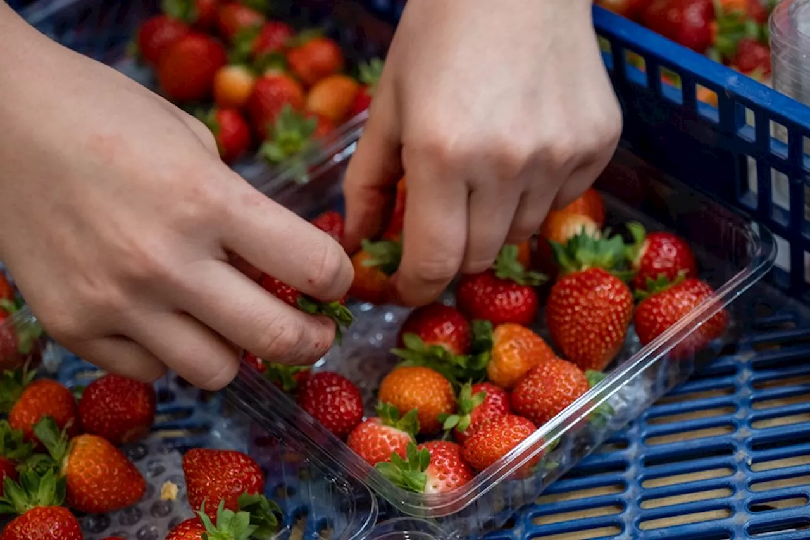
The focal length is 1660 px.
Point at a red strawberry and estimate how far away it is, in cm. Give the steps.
Position in the image: (590, 302)
Endpoints: (588, 368), (591, 237)
Apparent size = √((591 - 588)² + (368 - 237)²) = 131 px
Actual size ≈ 4.1 cm
Depth = focal length × actual size / apparent size = 1660 × 4.1 / 131 = 52.0 cm
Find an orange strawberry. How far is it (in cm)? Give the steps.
Position in the image: (92, 470)
Endpoints: (37, 425), (133, 504)
Apparent size = √((133 - 37)² + (504 - 425)²) = 124 px
Actual size ≈ 3.8 cm
Depth = focal length × actual size / apparent size = 1660 × 3.8 / 124 = 50.9 cm
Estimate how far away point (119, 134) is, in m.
0.440
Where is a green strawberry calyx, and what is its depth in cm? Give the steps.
Position in the image: (593, 254)
Endpoints: (552, 250), (626, 257)
Apparent size = √((626 - 552)² + (257 - 250)²) = 74 px
Actual size ≈ 2.4 cm
Depth = focal length × actual size / apparent size = 1660 × 2.4 / 74 = 53.8 cm
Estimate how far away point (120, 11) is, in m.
0.689
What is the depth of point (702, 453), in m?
0.502
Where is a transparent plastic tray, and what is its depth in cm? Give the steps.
Position in the image: (569, 430)
Endpoints: (262, 426), (772, 251)
Apparent size = √((772 - 262)² + (426 - 251)²) = 539 px
Actual size ≈ 16.7 cm
Depth = focal length × actual size / apparent size = 1660 × 16.7 / 539 = 51.4 cm
